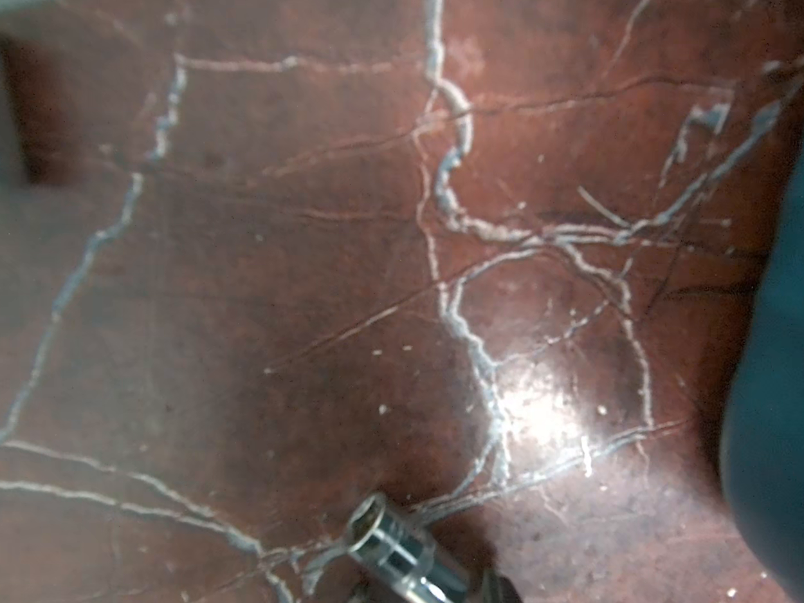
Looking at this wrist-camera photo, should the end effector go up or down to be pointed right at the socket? Up, as the camera sees it.
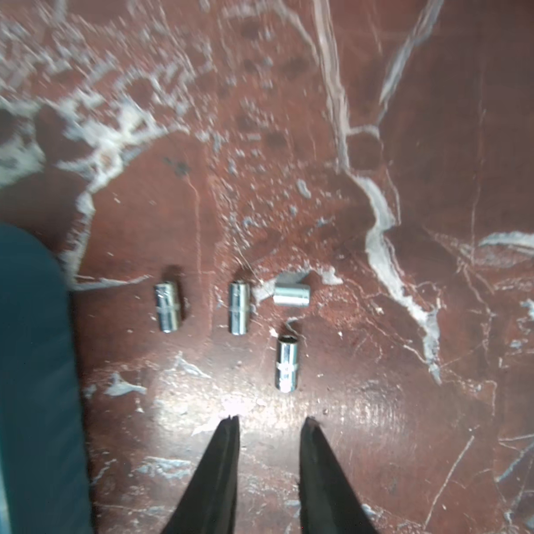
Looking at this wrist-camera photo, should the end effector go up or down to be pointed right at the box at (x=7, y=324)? Up, as the camera sees it.
